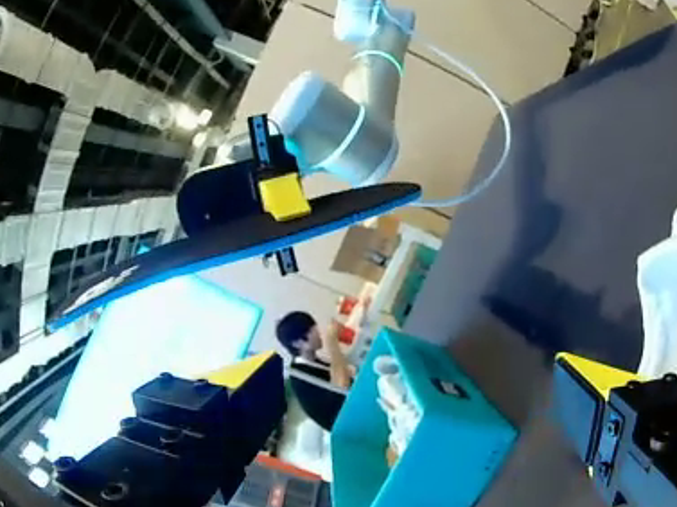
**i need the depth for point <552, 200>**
Around 21.8 inches

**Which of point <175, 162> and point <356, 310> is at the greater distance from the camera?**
Point <175, 162>

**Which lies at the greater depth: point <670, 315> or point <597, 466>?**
Point <670, 315>

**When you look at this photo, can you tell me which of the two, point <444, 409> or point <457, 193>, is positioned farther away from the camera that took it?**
Point <457, 193>

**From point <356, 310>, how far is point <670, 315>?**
Around 77.9 inches

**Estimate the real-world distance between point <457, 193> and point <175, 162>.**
Around 276.3 inches

